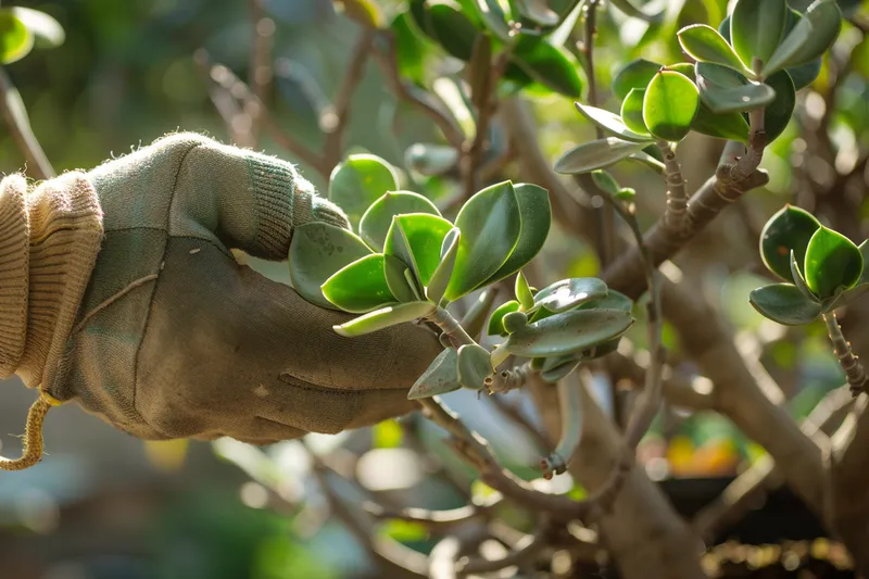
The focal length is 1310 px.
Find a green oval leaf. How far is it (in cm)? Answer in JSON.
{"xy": [568, 332], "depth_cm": 52.7}
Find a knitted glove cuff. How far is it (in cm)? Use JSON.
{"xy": [57, 268], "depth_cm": 55.7}
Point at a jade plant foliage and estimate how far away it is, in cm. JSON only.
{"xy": [452, 268], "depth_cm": 50.6}
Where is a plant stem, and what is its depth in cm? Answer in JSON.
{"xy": [674, 188], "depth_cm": 58.4}
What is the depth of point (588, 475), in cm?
84.4
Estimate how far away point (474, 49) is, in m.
0.708
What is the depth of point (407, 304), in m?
0.506
